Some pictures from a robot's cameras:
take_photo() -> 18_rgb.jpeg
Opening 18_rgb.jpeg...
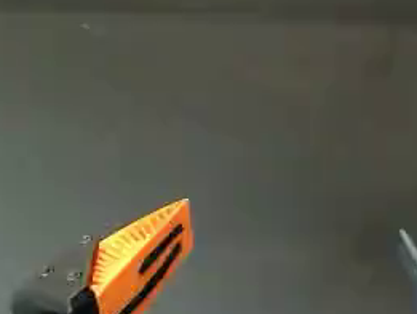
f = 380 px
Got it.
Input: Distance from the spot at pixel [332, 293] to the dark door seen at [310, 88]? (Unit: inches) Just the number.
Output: 6.1
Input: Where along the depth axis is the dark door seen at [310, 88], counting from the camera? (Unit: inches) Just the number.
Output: 8.2
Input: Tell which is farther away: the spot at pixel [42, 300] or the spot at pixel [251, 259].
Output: spot at pixel [251, 259]
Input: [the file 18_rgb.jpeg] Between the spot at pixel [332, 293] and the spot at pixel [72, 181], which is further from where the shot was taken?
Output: spot at pixel [72, 181]
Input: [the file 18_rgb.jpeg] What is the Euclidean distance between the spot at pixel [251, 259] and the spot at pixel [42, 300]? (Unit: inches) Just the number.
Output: 6.8
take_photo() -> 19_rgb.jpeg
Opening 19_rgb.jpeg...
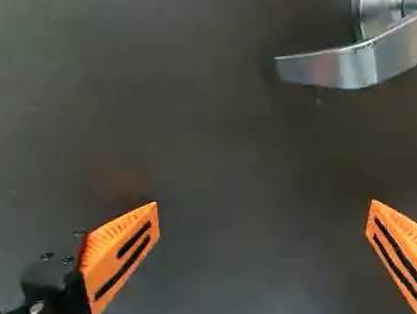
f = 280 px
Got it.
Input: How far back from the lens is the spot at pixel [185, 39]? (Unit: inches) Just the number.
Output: 7.5
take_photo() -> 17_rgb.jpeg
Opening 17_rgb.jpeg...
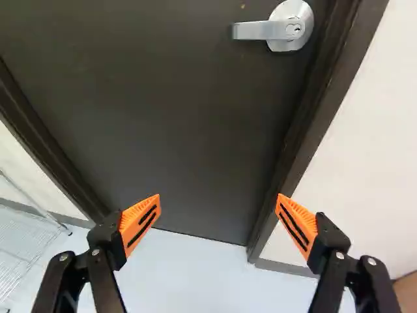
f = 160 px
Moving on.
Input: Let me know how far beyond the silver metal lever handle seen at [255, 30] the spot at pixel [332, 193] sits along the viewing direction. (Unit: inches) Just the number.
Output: 6.1
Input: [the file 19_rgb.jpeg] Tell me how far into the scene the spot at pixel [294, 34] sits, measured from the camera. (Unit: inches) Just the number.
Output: 7.8
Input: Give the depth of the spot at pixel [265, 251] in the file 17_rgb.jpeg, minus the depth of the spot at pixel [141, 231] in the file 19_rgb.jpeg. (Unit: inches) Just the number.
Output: 21.7
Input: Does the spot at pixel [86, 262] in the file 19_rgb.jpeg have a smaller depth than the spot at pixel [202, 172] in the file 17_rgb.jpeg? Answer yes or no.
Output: yes
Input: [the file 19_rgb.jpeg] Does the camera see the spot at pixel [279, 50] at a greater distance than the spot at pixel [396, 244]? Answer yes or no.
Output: yes
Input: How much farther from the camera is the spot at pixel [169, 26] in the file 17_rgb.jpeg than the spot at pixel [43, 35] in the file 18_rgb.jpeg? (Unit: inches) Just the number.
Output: 2.3
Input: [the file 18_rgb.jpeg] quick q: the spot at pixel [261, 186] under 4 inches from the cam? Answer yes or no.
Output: no
